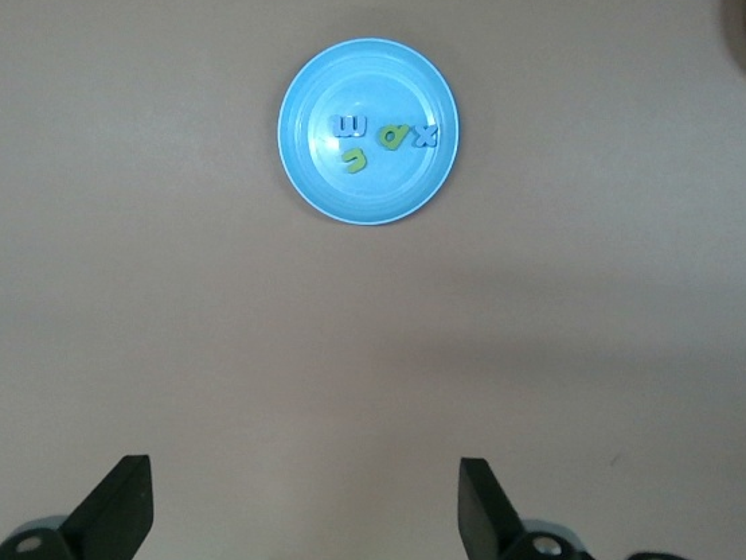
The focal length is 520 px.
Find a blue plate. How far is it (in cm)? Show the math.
Pixel: (367, 132)
Edges: (368, 39), (368, 224)
Size in the image = 224 - 39 = 185 px
Physical size ~ 19.8 cm
Depth = focal length * physical size / size in the image = 520 * 19.8 / 185 = 55.7 cm
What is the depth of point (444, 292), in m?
0.62
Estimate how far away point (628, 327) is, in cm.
62.2
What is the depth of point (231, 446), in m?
0.67
